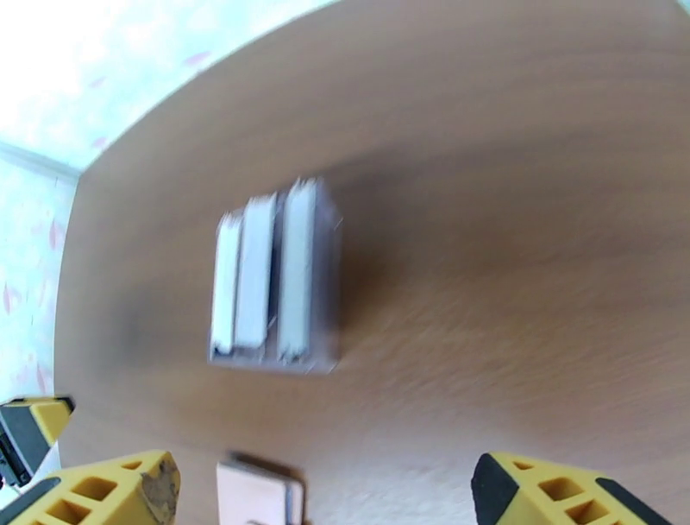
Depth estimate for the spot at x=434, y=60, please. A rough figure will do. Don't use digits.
twenty-five centimetres
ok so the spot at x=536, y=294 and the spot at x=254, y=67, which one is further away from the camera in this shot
the spot at x=254, y=67
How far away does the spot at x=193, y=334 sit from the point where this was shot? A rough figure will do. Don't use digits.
thirty-two centimetres
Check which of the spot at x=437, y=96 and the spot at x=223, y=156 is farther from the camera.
the spot at x=223, y=156
